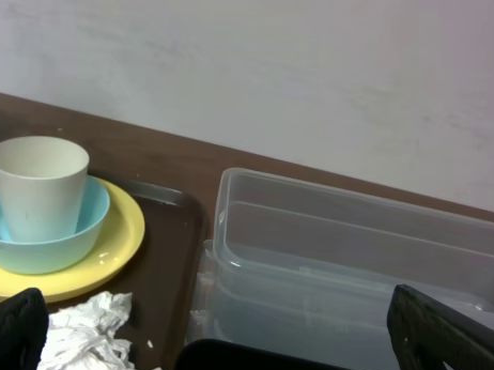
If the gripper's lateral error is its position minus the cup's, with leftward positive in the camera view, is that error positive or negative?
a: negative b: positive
a

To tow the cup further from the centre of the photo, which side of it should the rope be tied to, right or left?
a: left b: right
a

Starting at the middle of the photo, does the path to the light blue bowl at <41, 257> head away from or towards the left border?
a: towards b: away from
a

